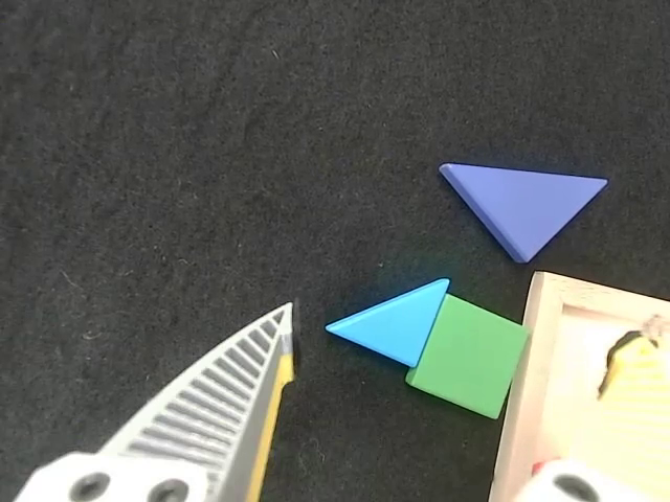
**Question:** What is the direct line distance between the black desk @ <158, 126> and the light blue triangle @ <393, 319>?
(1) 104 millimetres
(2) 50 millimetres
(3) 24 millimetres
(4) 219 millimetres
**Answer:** 1

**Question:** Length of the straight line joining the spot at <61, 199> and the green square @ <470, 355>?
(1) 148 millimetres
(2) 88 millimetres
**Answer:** 1

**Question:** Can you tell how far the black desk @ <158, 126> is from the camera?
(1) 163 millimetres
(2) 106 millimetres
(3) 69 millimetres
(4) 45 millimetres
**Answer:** 1

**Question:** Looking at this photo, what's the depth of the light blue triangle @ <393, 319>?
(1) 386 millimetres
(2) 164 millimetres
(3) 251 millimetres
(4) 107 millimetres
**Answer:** 2

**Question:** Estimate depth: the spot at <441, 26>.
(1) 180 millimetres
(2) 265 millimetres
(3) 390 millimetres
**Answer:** 1

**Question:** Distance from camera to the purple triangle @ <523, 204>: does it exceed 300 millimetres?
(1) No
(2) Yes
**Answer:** 1

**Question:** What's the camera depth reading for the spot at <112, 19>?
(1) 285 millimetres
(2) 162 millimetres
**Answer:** 2

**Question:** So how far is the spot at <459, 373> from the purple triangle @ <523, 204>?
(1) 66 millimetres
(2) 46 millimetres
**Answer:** 1

